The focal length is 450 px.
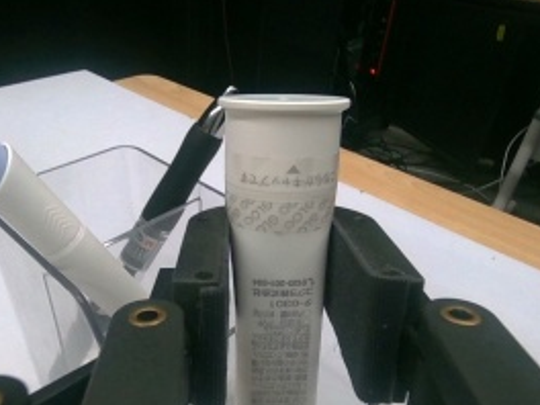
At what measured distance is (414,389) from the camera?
7.4 centimetres

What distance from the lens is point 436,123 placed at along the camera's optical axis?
190.9 cm

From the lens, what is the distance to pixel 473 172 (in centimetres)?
179.0

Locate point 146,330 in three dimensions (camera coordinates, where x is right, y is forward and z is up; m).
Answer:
(-0.018, 0.063, -0.019)

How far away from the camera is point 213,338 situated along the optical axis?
7.0cm

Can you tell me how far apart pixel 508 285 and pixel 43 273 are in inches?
10.82

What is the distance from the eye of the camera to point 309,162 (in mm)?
79

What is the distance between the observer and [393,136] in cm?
218.0

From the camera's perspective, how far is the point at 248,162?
3.11 inches

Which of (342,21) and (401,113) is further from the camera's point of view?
(401,113)

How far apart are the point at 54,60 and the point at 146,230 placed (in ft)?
3.255

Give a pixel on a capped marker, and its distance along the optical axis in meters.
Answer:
[43,226], 0.102 meters

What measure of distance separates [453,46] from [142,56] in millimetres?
1194

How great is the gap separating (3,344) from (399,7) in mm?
2075

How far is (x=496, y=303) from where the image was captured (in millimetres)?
273

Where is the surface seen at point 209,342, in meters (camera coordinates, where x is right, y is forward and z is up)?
(-0.010, 0.070, -0.023)

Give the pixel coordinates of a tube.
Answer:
(279, 279)

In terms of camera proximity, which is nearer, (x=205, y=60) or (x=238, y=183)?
(x=238, y=183)

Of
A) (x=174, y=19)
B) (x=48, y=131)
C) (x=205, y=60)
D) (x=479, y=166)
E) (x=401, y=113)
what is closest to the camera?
(x=48, y=131)
